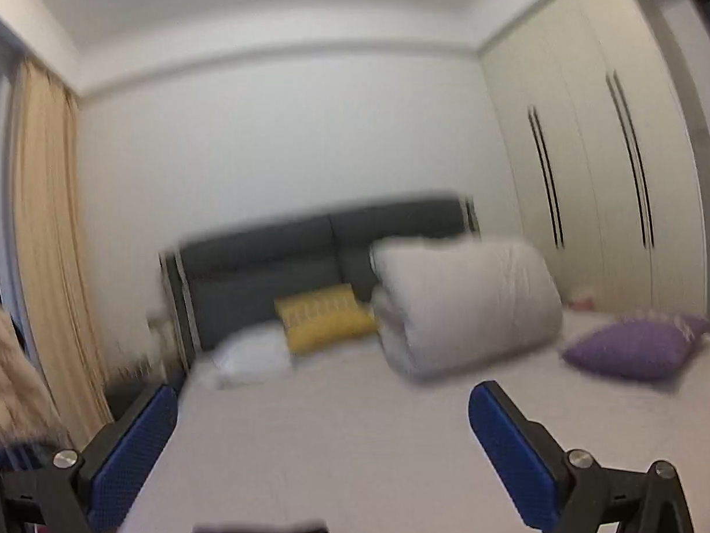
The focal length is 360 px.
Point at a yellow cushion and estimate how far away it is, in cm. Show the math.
Position in the image: (319, 318)
Edge pixels: (285, 329), (360, 305)
Span in the image = √((360 − 285)² + (329 − 305)²) = 79 px
Actual span ≈ 38.0 cm
Distance from the camera = focal length × actual span / span in the image = 360 × 38.0 / 79 = 173.2 cm
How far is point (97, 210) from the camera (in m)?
1.931
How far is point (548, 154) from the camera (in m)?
1.990
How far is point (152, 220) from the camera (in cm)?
201.6
